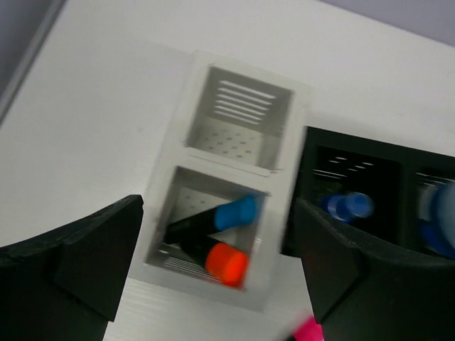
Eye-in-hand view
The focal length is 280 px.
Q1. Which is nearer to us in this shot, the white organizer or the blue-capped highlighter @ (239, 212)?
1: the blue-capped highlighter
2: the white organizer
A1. 1

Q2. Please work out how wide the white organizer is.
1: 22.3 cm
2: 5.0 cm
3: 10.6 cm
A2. 3

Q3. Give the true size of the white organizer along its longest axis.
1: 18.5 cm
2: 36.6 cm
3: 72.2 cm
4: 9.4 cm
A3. 1

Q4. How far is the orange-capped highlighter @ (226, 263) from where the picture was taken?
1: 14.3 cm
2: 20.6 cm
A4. 2

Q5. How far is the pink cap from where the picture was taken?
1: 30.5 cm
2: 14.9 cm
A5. 1

